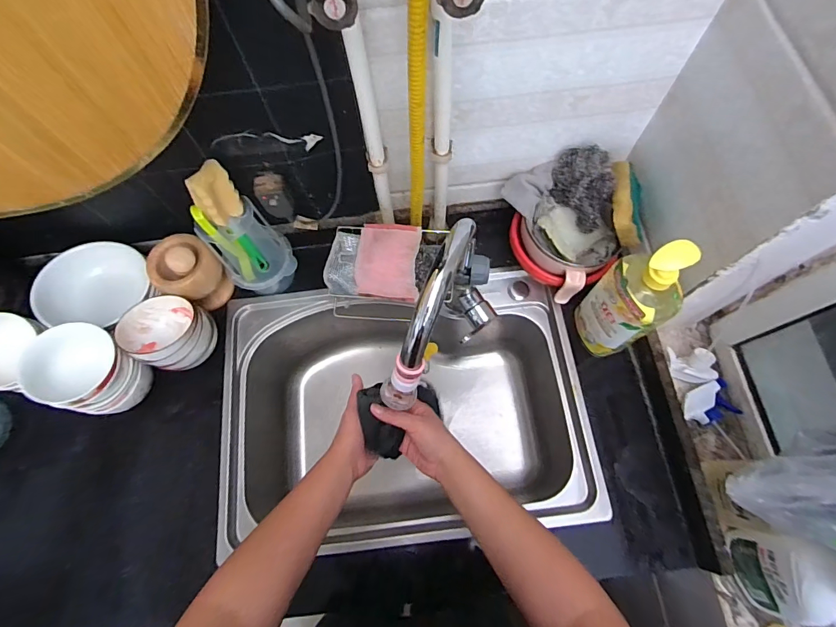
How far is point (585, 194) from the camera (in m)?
0.620
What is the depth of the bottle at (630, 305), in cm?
58.3
